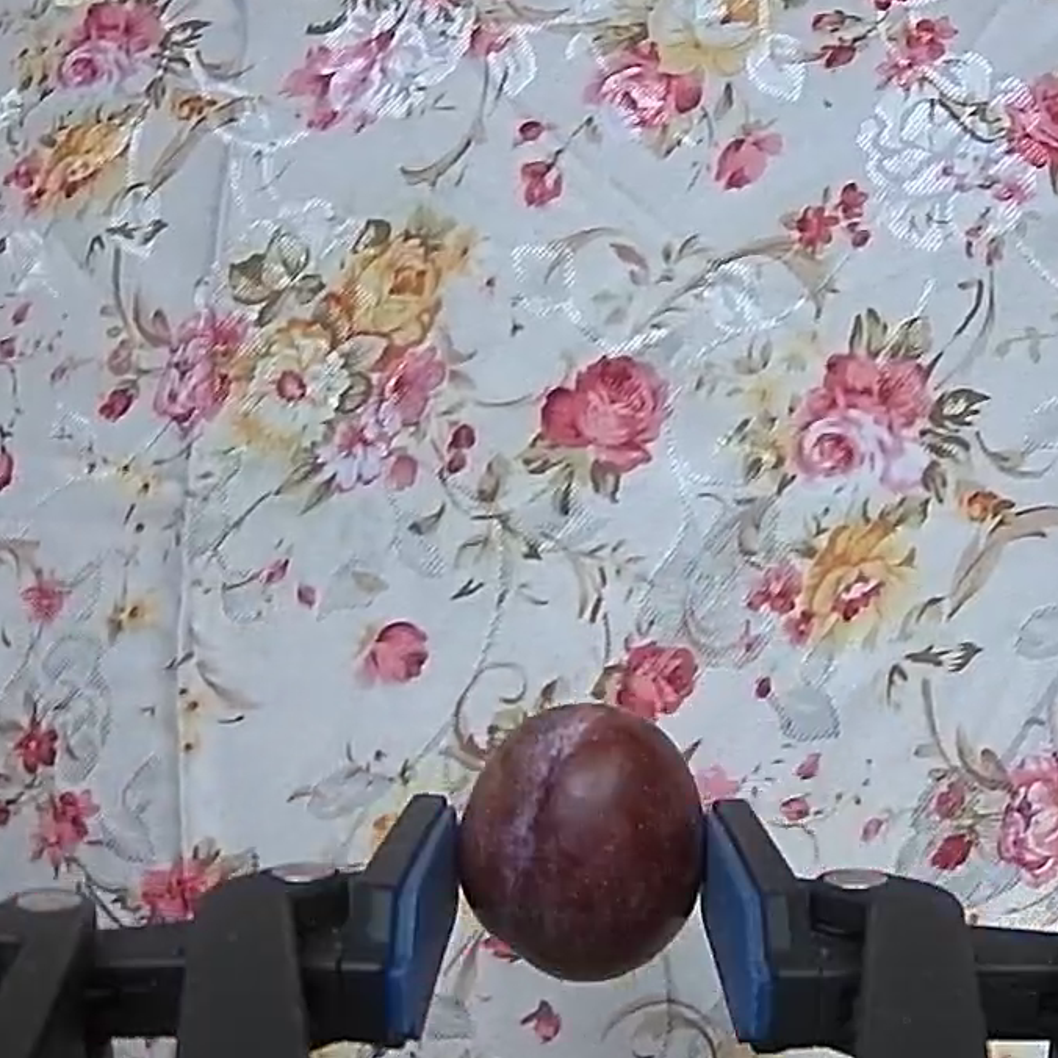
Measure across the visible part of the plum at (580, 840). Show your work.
Actual span ~ 3.2 cm
Endpoints: (580, 705), (580, 982)
Apparent span = 982 - 705 = 277 px
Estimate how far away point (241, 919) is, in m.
0.085
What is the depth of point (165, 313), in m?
0.235
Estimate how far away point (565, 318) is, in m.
0.228
